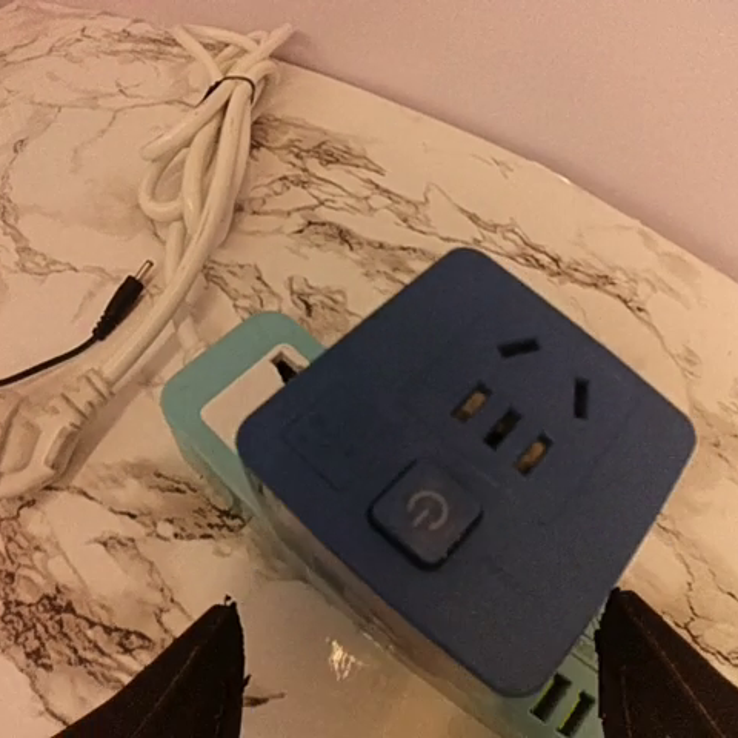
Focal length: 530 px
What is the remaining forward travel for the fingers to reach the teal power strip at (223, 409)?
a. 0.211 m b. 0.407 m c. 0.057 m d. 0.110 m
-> c
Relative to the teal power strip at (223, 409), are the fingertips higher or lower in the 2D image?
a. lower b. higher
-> a
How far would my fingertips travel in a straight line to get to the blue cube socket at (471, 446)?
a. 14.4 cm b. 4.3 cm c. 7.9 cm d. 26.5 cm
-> b
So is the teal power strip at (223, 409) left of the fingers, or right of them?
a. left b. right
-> a
